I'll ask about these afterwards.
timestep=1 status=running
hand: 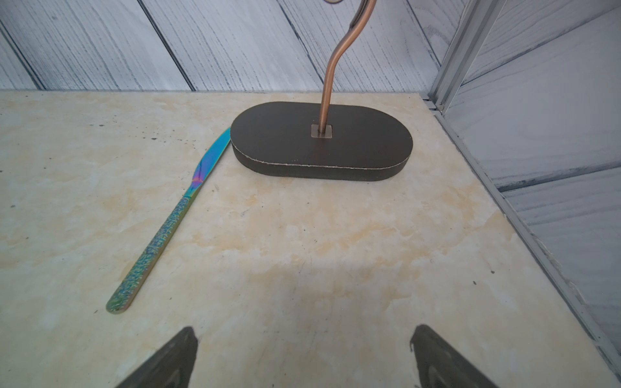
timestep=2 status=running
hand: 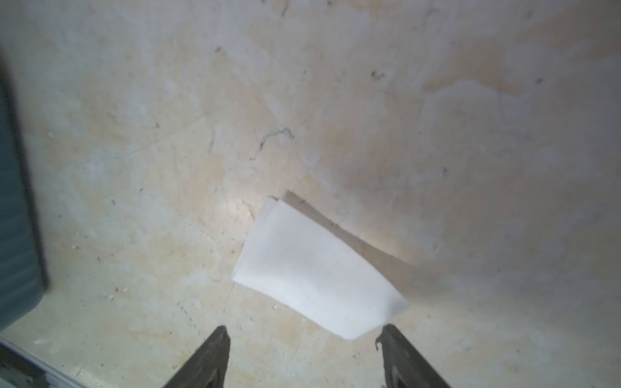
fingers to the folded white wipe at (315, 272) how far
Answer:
approx. 2.9 cm
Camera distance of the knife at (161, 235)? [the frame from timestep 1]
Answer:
approx. 18.3 cm
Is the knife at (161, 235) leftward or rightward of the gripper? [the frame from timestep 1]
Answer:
left
